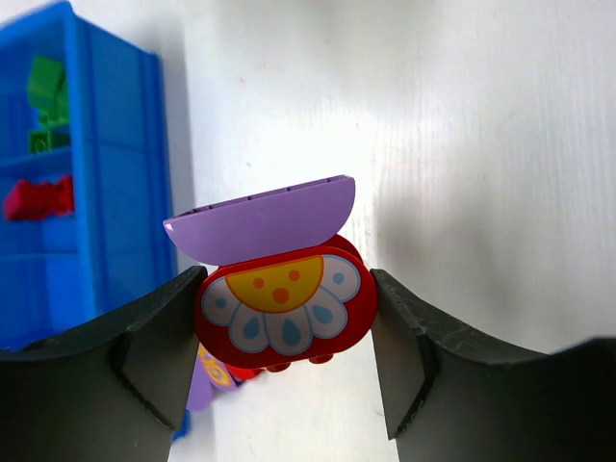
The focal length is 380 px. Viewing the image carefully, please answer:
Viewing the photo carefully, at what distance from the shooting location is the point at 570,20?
20.8cm

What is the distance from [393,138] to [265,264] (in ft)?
0.532

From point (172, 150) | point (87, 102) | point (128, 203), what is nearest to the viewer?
point (87, 102)

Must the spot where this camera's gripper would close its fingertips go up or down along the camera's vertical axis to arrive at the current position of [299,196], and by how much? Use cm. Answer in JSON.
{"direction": "up", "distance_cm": 2.9}

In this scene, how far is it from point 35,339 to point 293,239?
0.385 meters

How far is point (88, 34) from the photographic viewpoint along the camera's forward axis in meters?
0.261

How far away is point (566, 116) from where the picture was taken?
211 mm

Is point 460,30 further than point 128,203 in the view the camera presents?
No

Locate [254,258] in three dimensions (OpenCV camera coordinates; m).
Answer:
(-0.015, 0.008, 0.125)

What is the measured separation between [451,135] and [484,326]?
12.1cm

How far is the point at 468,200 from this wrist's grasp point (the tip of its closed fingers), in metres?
0.143

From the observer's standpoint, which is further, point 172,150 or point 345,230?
point 172,150

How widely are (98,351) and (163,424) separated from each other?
42mm

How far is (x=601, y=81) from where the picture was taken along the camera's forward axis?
0.204 meters

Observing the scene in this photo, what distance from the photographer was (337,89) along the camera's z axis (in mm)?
263

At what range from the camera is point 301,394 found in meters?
0.285

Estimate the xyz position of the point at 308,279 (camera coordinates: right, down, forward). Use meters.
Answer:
(0.003, 0.015, 0.125)

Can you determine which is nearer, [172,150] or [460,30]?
[460,30]

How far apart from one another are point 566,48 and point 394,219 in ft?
0.443

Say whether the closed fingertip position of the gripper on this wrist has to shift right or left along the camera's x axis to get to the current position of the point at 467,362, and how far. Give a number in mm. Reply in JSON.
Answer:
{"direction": "right", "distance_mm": 31}

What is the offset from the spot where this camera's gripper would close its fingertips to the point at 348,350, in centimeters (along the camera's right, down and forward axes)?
(4.0, 6.6, 11.8)

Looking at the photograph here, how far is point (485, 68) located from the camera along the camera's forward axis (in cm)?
22.6

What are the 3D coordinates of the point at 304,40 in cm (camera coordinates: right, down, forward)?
(0.3, -14.0, 27.1)

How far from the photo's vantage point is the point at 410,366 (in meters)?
0.090

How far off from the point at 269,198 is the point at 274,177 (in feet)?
0.553

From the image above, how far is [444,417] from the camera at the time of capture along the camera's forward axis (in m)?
0.068

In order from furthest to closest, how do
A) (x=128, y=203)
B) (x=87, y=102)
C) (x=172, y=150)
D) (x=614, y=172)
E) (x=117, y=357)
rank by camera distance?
(x=172, y=150) → (x=128, y=203) → (x=87, y=102) → (x=614, y=172) → (x=117, y=357)
